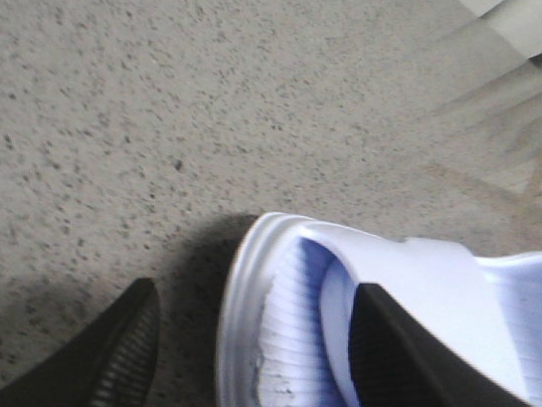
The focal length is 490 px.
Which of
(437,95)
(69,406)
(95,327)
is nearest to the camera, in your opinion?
(69,406)

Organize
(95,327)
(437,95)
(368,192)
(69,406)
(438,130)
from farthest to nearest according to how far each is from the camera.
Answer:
(437,95) > (438,130) > (368,192) > (95,327) > (69,406)

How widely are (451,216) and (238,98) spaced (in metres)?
0.192

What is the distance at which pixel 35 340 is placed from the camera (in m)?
0.137

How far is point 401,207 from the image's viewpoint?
303 mm

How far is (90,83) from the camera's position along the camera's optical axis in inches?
6.94

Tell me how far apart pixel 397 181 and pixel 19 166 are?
8.90 inches

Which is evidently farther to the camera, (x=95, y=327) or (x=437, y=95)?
(x=437, y=95)

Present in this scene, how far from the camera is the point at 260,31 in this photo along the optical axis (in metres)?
0.263

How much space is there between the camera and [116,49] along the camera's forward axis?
0.624 feet

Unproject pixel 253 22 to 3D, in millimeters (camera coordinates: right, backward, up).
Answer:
(-10, -261, 98)

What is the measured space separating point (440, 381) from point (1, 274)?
11.6cm

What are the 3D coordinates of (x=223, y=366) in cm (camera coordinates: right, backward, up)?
(-1.4, -14.9, -4.8)

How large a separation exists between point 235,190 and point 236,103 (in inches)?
1.81

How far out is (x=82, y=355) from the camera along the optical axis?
0.079 meters

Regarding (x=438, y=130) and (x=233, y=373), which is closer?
(x=233, y=373)

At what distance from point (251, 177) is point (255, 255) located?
0.199 feet

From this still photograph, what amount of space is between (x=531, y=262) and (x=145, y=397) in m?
0.209

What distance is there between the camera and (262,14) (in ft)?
0.885

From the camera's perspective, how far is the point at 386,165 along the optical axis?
30.9cm

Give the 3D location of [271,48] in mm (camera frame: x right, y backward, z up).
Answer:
(0, -265, 85)

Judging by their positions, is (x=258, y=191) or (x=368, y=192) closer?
(x=258, y=191)

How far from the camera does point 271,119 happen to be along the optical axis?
0.243 meters
